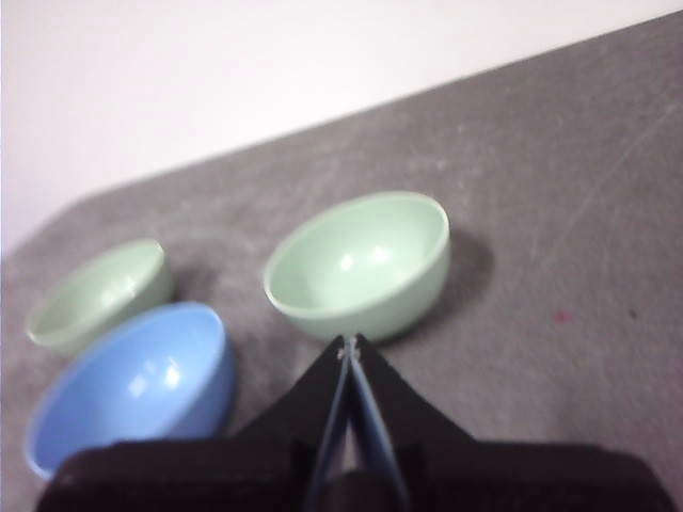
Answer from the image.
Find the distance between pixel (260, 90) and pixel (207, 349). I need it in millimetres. About 557 millimetres apart.
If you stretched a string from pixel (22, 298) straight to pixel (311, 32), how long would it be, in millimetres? Roughly 569 millimetres.
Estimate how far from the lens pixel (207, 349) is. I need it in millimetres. About 368 millimetres from the camera.
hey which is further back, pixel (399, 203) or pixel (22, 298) That would be pixel (22, 298).
